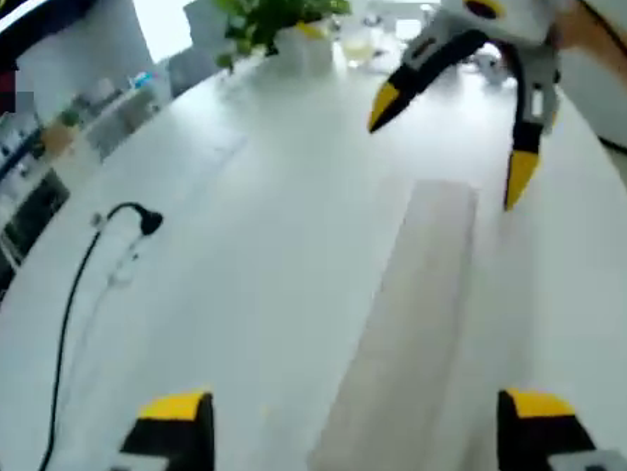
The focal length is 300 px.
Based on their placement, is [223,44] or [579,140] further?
[223,44]

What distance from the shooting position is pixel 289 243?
27.2 cm

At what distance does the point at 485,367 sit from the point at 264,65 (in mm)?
1074

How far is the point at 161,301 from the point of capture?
0.870 feet

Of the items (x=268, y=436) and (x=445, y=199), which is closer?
(x=268, y=436)

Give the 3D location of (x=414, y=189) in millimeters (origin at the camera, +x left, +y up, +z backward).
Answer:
(-90, 43, -253)

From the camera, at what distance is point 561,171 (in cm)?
25.8

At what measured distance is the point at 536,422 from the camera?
0.191 ft

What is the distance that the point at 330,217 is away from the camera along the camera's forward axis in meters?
0.282

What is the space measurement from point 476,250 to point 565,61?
7.687 ft

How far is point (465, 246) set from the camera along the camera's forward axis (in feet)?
0.648

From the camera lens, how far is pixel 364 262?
0.774ft

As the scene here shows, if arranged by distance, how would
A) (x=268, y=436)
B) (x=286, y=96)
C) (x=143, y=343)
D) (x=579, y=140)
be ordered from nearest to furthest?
1. (x=268, y=436)
2. (x=143, y=343)
3. (x=579, y=140)
4. (x=286, y=96)

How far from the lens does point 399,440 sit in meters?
0.124

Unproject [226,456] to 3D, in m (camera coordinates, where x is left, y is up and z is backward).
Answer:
(0.066, -0.145, -0.153)

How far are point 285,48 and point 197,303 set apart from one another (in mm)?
734

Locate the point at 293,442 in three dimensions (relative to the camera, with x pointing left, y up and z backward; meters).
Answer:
(0.017, -0.128, -0.152)

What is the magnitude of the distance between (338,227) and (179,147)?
43.7cm

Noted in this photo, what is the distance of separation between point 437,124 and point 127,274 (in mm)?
455

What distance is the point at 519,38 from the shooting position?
13.4 centimetres

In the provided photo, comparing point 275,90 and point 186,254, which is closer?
point 186,254

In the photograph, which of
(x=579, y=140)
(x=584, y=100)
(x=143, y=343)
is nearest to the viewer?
(x=143, y=343)

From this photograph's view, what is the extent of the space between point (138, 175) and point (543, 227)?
64.8cm
